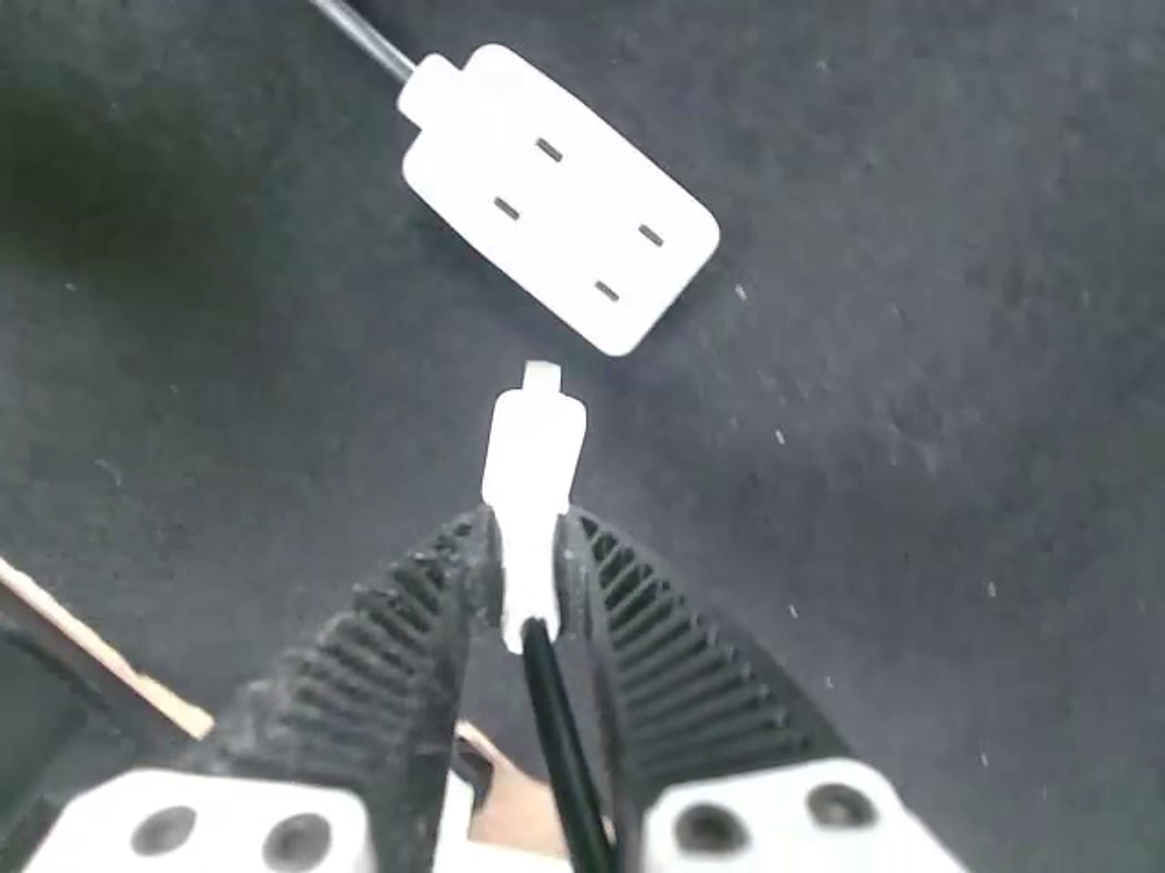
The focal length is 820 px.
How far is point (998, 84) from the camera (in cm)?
15.0
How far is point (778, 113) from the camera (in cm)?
15.2
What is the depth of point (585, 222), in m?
0.15
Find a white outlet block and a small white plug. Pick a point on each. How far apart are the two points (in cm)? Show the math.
White outlet block: pixel (559, 224), depth ≈ 15.4 cm
Small white plug: pixel (537, 457), depth ≈ 14.3 cm
Difference across the image ≈ 4.3 cm
Depth difference = 15.4 - 14.3 = 1.1 cm
Straight-line distance = sqrt(difference across the image^2 + depth difference^2) = sqrt(4.3^2 + 1.1^2) = 4.4 cm
